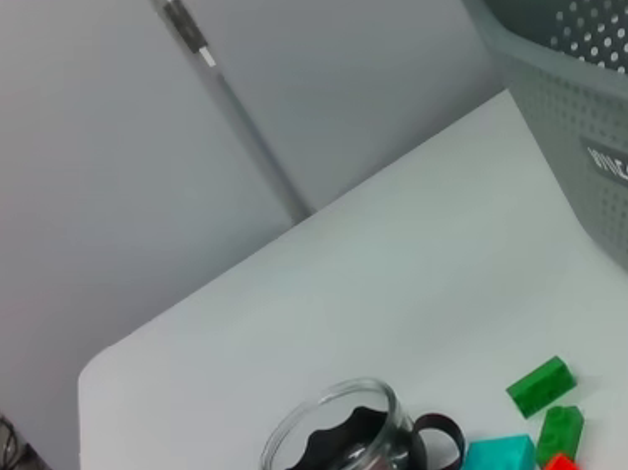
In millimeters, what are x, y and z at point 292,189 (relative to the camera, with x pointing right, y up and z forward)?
(-19, 39, 870)

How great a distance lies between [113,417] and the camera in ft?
2.415

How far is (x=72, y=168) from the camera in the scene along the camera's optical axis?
823 mm

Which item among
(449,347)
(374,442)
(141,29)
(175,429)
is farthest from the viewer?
(141,29)

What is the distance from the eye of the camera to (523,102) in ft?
1.760

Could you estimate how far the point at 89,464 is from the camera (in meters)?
0.700

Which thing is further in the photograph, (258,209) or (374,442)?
(258,209)

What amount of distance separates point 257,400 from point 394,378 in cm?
10.6

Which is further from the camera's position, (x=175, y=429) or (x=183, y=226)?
(x=183, y=226)

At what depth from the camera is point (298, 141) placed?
85.8 cm

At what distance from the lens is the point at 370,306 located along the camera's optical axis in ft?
2.178

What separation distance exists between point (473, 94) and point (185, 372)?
0.353m

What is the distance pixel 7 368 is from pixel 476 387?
19.06 inches

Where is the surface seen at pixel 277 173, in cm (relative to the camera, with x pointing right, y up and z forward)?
(-3.1, 5.3, 86.2)

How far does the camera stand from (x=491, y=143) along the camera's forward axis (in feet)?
2.535

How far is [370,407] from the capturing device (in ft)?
1.666

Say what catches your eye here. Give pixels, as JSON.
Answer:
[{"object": "teacup", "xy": [339, 460]}]

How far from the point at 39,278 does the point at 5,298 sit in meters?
0.031
